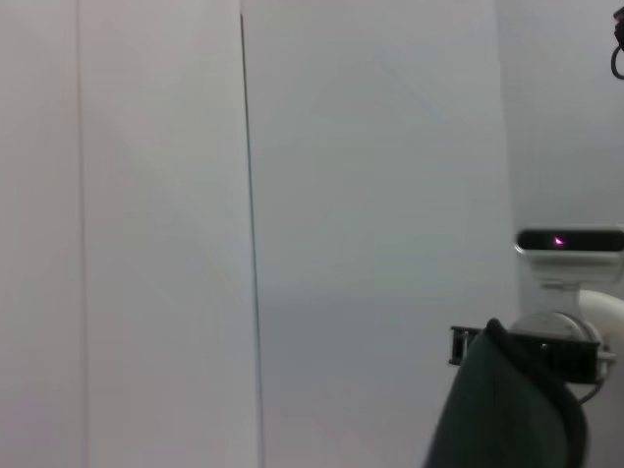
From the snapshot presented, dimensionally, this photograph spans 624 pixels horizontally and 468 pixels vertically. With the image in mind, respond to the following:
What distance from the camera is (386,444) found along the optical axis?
867 mm

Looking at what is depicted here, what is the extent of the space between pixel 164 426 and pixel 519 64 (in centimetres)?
120.8

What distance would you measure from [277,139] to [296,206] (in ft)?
0.375

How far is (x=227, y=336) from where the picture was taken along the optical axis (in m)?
0.828

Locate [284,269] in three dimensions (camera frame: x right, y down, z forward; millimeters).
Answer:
(-43, 56, 922)

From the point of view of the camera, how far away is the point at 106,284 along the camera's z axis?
2.019 ft

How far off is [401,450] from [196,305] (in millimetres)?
366

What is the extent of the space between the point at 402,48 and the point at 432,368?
19.00 inches

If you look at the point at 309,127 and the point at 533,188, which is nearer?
the point at 309,127

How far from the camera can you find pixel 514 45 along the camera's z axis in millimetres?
1477

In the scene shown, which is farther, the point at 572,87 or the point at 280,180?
the point at 572,87

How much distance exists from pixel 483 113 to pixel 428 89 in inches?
3.50

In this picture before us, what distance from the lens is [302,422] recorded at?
2.936 ft

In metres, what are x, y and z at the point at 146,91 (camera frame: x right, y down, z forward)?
(-0.200, -0.172, 0.728)

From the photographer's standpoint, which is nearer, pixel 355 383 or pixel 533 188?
pixel 355 383

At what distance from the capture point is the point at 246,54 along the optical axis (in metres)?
0.978

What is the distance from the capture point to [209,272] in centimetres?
80.2

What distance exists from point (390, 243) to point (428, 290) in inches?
3.50

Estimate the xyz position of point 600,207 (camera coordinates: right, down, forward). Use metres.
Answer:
(0.643, -0.058, 1.355)

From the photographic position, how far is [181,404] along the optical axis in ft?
2.329

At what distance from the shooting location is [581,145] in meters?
1.387
